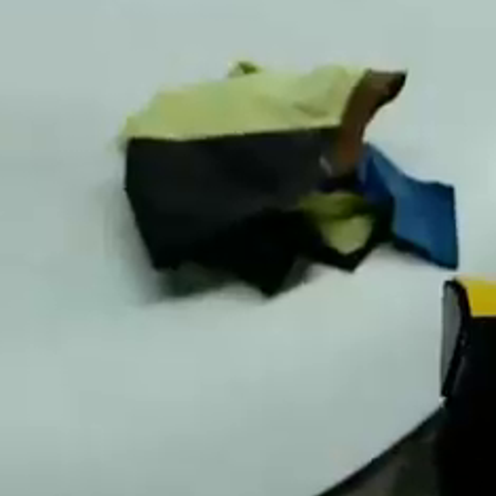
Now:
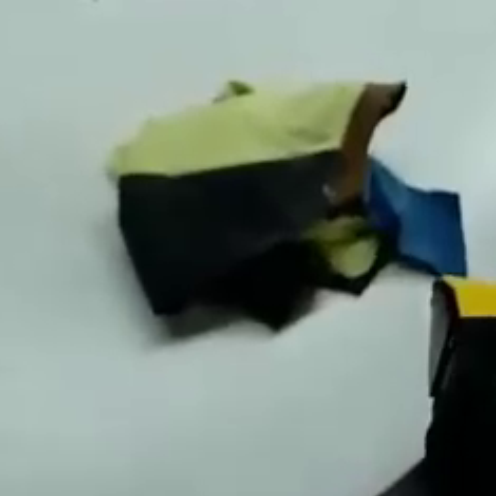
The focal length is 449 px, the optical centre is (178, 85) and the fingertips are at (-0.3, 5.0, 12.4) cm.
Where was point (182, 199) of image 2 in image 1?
[187, 160]
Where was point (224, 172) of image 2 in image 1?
[228, 138]
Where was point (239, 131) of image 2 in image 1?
[245, 104]
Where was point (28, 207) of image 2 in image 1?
[37, 171]
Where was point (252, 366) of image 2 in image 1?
[245, 331]
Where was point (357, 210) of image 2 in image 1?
[353, 186]
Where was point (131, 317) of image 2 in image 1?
[130, 275]
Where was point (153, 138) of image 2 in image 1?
[162, 107]
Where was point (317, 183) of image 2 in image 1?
[314, 155]
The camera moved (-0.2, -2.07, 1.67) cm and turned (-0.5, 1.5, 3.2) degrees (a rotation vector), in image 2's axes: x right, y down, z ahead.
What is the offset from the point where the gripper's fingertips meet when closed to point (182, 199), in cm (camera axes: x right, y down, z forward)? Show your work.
Match in image 1: (187, 160)
Lens distortion: small
Corrected for the turn = (187, 160) rotated by (0.5, -1.5, -3.2) degrees = (179, 156)
Parallax in y = 156 - 199 = -43 px
Pixels from centre = 156 - 85 = 71 px
Depth = (focal length * move down - pixels from centre * move ahead) / parallax = (449 * (-2.07) - 71 * 1.67) / (-43) = (-929.43 - 118.57) / (-43) = -1048 / (-43) = 24.4 cm
Right of the camera = (x - centre x) * depth / focal length = (182 - 178) * 24.4 / 449 = 0.2 cm
Down from the camera = (y - centre y) * depth / focal length = (199 - 85) * 24.4 / 449 = 6.2 cm
Offset = (right, down, depth) - fingertips = (0.2, 6.2, 24.4) - (-0.3, 5.0, 12.4) = (0.5, 1.2, 12.0) cm
Would the fingertips close on that exact spot? no
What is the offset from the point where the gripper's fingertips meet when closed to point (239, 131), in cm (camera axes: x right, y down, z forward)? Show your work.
Match in image 1: (245, 104)
Lens distortion: small
Corrected for the turn = (245, 104) rotated by (0.5, -1.5, -3.2) degrees = (234, 97)
Parallax in y = 97 - 131 = -34 px
Pixels from centre = 97 - 85 = 12 px
Depth = (focal length * move down - pixels from centre * move ahead) / parallax = (449 * (-2.07) - 12 * 1.67) / (-34) = (-929.43 - 20.04) / (-34) = -949.47 / (-34) = 27.9 cm
Right of the camera = (x - centre x) * depth / focal length = (239 - 178) * 27.9 / 449 = 3.8 cm
Down from the camera = (y - centre y) * depth / focal length = (131 - 85) * 27.9 / 449 = 2.9 cm
Offset = (right, down, depth) - fingertips = (3.8, 2.9, 27.9) - (-0.3, 5.0, 12.4) = (4.1, -2.1, 15.5) cm
Would the fingertips close on that exact spot? no
